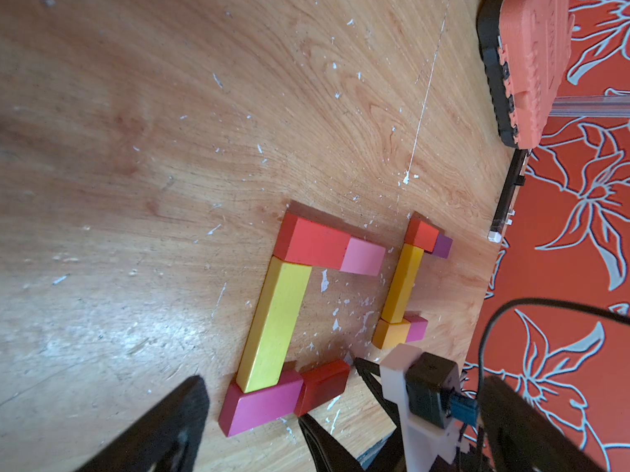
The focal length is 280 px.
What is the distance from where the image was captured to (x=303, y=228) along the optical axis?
0.640ft

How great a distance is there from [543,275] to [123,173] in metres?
0.864

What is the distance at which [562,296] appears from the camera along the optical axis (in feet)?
2.073

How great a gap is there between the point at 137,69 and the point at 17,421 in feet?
0.495

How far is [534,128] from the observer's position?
403mm

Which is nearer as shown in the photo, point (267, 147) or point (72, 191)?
point (72, 191)

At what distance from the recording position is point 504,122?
421mm

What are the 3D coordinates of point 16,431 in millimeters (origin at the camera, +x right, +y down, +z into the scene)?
(-127, 78, 134)

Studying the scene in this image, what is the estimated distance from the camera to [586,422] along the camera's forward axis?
576mm

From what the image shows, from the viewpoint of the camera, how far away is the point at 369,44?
212 millimetres

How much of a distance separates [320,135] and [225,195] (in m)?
0.081

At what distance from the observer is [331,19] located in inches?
7.26

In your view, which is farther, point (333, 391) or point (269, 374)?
point (333, 391)

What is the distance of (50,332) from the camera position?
13.3 centimetres

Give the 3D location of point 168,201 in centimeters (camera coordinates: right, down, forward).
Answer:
(-7.3, -1.7, 14.9)

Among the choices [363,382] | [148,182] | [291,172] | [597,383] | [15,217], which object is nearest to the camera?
[15,217]

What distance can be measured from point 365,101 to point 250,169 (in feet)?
0.376

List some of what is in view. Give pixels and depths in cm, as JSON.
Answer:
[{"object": "yellow bar", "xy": [276, 323], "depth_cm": 20.2}, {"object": "orange-yellow bar", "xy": [402, 284], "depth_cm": 32.1}, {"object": "magenta block", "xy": [261, 404], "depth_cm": 21.1}, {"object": "red block", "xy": [313, 244], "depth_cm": 20.6}]
